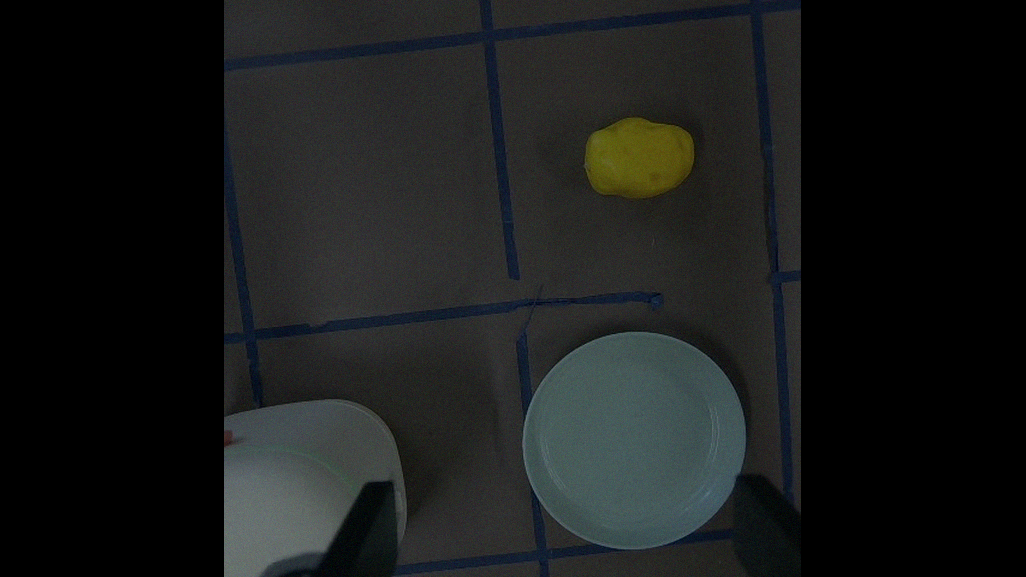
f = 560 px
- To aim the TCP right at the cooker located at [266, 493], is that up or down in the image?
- Down
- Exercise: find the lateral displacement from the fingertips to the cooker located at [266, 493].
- 16.7 centimetres left
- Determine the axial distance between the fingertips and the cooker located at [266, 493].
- 17.1 centimetres
